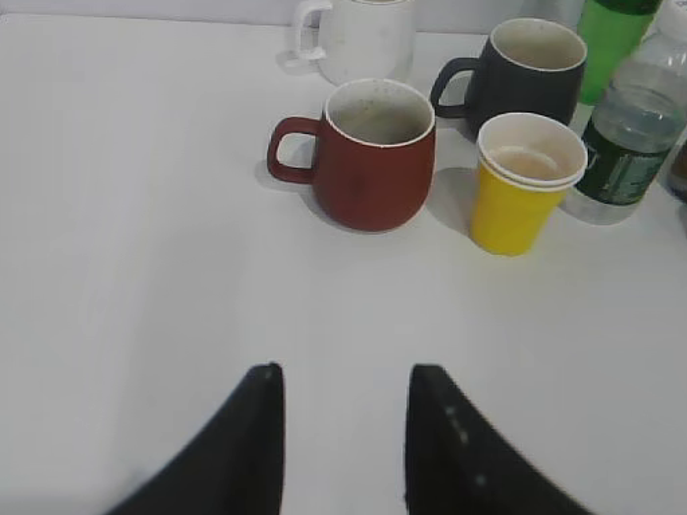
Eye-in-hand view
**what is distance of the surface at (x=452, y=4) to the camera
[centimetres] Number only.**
66.1

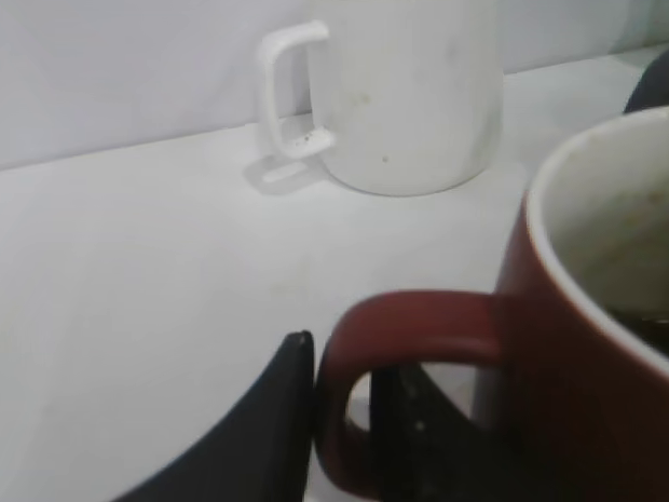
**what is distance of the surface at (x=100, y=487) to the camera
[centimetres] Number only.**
14.3

